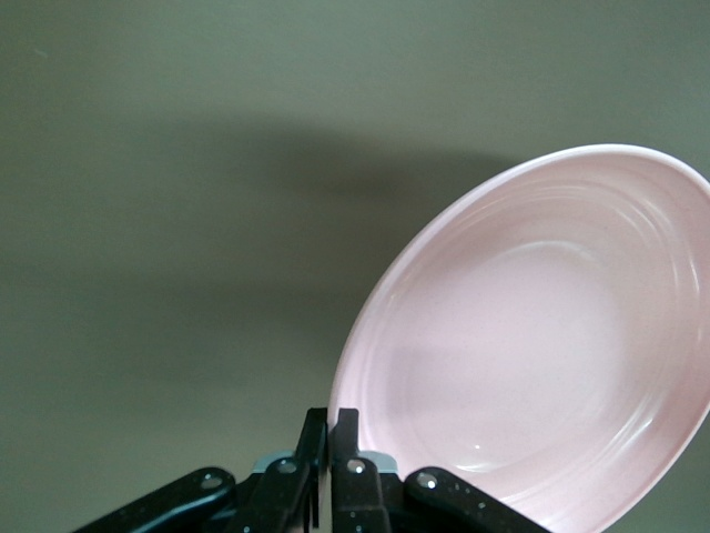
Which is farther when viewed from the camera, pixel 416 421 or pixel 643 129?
pixel 643 129

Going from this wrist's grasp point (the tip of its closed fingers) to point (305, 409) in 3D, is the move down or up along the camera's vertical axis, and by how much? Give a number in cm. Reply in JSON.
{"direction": "down", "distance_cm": 5.2}

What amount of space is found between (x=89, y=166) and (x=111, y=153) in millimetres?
16

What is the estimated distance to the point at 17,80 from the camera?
242 mm

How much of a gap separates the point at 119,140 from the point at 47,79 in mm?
47

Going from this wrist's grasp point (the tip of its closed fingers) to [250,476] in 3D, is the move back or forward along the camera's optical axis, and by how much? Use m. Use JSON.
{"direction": "back", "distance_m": 0.042}

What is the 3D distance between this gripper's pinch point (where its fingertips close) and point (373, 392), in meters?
0.023

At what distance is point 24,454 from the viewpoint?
0.352m

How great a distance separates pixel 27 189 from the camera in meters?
0.265

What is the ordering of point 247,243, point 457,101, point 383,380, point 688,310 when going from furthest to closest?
point 247,243, point 457,101, point 688,310, point 383,380

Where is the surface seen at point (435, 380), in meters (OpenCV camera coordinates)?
(0.033, 0.046, 0.183)

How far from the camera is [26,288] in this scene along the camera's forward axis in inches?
11.46

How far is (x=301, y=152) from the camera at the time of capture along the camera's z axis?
0.893 feet

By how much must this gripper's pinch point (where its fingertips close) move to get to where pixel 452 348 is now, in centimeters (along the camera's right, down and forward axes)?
(5.0, -3.0, 1.7)

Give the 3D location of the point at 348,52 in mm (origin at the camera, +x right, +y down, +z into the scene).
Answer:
(-6, -128, 251)

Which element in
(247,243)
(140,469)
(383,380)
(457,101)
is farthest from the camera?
(140,469)

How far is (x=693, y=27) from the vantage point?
0.858ft

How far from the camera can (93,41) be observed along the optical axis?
0.779 ft

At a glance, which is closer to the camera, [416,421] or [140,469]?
[416,421]

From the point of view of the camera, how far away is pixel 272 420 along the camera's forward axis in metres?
0.360

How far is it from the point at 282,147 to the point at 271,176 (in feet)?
0.065

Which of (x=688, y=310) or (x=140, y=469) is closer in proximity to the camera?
(x=688, y=310)

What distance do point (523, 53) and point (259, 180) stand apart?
181mm

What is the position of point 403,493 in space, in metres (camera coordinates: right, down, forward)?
(0.012, 0.058, 0.111)

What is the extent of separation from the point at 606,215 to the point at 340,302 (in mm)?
192

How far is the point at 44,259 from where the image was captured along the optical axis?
0.284m

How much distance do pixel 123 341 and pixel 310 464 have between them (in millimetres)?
248
